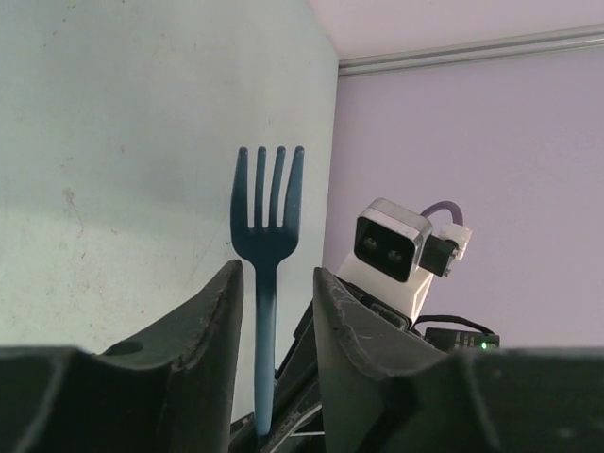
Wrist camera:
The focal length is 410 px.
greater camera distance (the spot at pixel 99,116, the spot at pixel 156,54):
spot at pixel 156,54
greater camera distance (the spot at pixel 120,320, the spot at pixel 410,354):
spot at pixel 120,320
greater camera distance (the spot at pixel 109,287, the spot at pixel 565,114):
spot at pixel 565,114
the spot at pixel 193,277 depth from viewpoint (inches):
19
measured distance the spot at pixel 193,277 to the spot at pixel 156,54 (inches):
10
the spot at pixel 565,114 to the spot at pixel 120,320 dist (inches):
33
